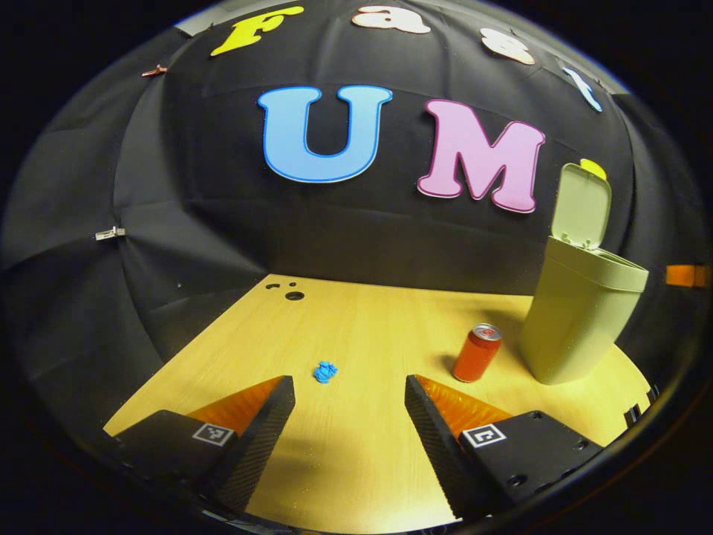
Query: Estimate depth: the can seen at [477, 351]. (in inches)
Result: 13 inches
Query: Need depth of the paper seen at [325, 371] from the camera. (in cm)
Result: 35 centimeters
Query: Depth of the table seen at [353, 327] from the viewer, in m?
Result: 0.51 meters
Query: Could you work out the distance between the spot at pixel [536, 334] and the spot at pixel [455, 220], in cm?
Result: 37 centimeters
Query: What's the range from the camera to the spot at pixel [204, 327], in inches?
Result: 26 inches
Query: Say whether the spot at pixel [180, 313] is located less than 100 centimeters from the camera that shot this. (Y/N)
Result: Y
